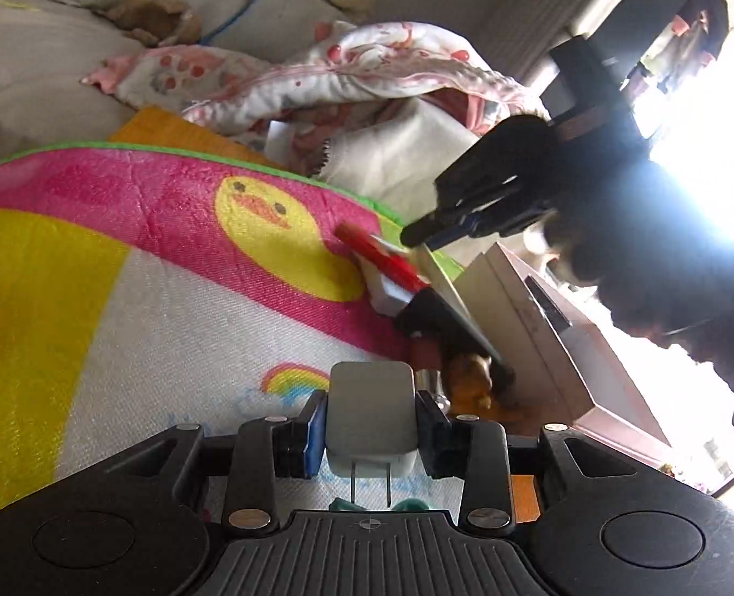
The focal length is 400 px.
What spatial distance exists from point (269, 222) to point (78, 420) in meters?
0.188

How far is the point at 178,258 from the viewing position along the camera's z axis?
0.177 m

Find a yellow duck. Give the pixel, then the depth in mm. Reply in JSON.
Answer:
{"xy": [281, 238], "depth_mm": 258}

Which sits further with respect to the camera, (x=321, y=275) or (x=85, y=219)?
(x=321, y=275)

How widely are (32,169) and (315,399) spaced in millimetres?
203

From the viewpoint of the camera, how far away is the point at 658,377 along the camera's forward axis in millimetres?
1860

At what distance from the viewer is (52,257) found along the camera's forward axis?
5.02 inches

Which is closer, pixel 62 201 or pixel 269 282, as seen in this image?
pixel 62 201

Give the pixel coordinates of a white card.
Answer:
[449,292]

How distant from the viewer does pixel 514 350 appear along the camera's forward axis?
0.278 metres

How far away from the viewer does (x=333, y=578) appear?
0.158ft

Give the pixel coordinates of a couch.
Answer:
(15, 70)

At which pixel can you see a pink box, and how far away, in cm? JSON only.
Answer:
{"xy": [557, 357], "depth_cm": 24.3}

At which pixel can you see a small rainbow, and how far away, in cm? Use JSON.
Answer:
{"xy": [297, 379], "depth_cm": 17.5}

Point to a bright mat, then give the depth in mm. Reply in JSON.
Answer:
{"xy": [140, 325], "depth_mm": 137}

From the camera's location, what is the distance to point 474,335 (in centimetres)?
24.8

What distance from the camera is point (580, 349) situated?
0.434 m

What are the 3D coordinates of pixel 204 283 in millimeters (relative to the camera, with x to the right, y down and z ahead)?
(-75, -7, 178)

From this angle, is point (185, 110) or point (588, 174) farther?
point (185, 110)

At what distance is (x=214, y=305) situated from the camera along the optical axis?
0.565 ft

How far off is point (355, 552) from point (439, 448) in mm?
47

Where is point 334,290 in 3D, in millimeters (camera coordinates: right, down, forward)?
(-21, -5, 256)

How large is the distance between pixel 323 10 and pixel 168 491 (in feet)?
3.340
